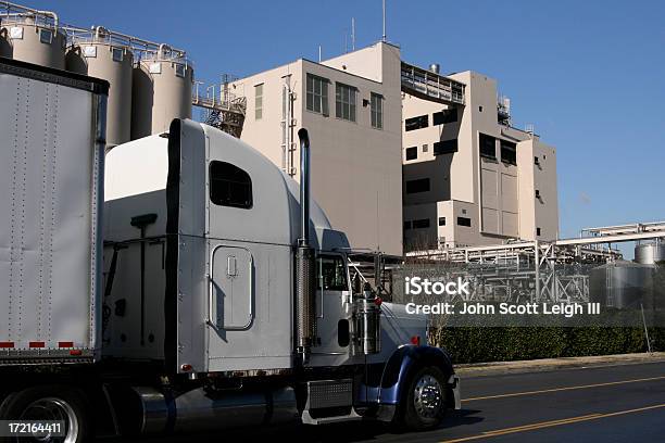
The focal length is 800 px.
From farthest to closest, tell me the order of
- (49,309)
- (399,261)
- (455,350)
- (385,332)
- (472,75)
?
(472,75), (399,261), (455,350), (385,332), (49,309)

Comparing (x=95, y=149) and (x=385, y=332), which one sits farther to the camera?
(x=385, y=332)

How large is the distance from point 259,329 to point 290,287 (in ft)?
2.53

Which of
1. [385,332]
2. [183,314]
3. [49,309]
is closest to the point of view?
[49,309]

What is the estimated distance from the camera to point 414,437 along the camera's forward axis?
11.5 metres

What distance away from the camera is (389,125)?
188 ft

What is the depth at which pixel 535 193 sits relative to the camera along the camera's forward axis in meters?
74.4

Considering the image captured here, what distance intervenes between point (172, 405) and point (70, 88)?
3.71 meters

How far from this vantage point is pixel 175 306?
9289 millimetres

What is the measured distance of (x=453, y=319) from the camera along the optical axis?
2845 centimetres

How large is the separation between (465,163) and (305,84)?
22671 millimetres

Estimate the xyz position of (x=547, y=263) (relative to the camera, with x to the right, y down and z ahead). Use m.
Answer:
(12.84, 2.50, 47.88)

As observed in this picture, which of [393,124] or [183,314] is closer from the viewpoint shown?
[183,314]

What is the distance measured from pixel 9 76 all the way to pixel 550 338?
26.9 m

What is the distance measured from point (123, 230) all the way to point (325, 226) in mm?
2795

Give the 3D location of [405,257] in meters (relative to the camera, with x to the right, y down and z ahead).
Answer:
(3.83, 1.90, 41.84)

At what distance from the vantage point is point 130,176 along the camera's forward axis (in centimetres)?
1044

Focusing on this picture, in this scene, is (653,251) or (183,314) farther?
(653,251)

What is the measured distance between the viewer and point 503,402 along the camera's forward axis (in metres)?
16.0

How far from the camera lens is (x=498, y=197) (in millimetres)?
72062

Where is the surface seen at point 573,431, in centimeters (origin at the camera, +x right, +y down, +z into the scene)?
(352, 308, 1172)

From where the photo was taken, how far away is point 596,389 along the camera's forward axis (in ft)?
60.7

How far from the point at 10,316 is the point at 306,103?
45.1m
